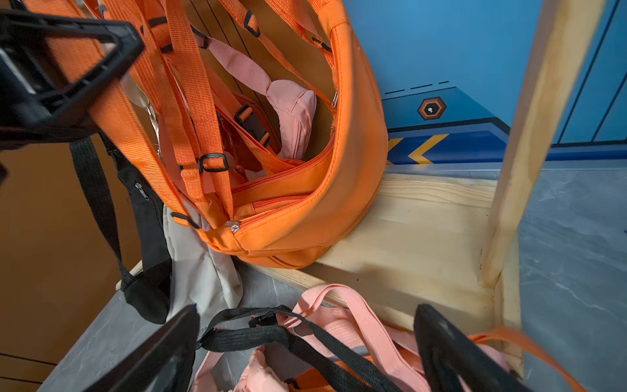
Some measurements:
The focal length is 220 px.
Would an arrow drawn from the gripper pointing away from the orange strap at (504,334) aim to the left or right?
Left
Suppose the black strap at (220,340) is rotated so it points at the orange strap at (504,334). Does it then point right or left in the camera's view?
Right
